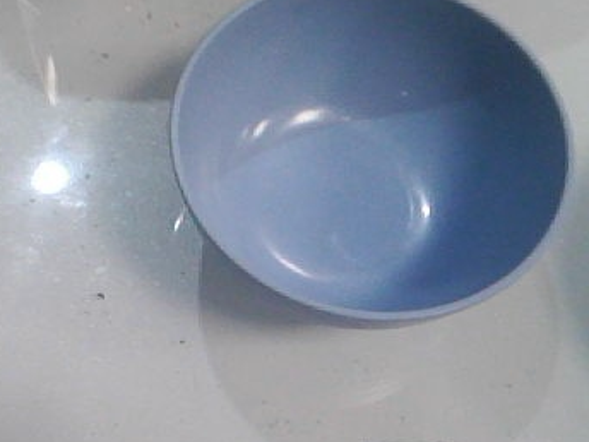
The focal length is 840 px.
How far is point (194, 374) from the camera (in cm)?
30.8
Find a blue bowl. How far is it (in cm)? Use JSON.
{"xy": [372, 139], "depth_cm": 33.8}
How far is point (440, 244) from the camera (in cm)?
31.6
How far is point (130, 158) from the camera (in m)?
0.341
